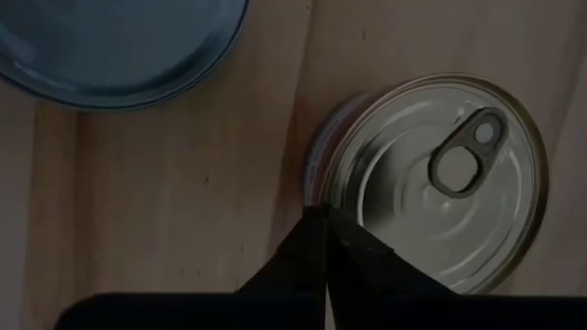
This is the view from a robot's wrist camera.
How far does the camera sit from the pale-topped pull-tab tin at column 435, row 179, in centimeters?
10.8 cm.
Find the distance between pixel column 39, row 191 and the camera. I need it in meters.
0.125 m.
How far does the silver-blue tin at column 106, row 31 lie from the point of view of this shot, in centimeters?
9.2 cm.
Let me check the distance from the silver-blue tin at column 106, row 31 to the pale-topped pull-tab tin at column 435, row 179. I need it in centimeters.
10.5 cm.
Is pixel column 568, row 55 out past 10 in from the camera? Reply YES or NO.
NO.
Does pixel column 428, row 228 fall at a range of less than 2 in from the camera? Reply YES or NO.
NO.
